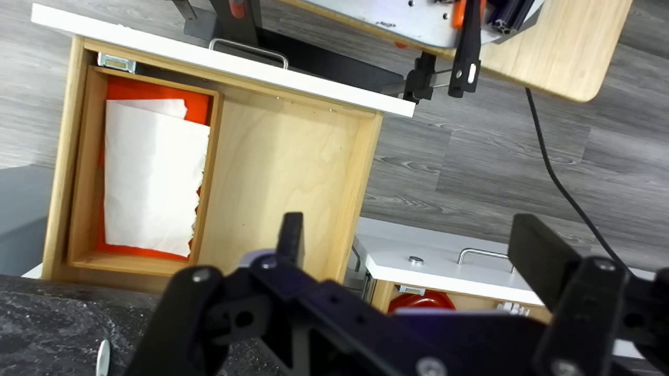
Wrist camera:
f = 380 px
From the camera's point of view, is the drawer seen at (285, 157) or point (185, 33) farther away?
Point (185, 33) is farther.
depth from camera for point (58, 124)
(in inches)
Approximately 45.5 in.
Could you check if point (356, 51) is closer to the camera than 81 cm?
no
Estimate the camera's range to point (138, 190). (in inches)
Point (138, 190) sits about 21.0 in away.
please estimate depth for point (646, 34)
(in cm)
144.3 cm, roughly.
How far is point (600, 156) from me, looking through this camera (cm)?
150.8 cm or so.
